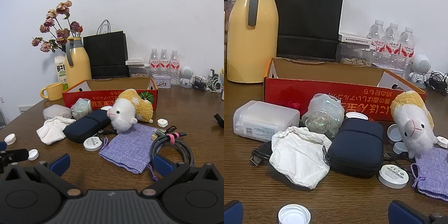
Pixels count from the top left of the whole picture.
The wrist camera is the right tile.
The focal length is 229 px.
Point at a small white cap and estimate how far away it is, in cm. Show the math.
Location: (294, 218)
Edges: (278, 219), (310, 219)
Span in the image = 310 − 278 = 32 px
True span ≈ 3.0 cm
Depth = focal length × true span ÷ span in the image = 229 × 3.0 ÷ 32 = 21.5 cm
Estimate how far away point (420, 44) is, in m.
0.799
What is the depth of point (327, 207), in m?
0.231
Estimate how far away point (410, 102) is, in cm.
33.3
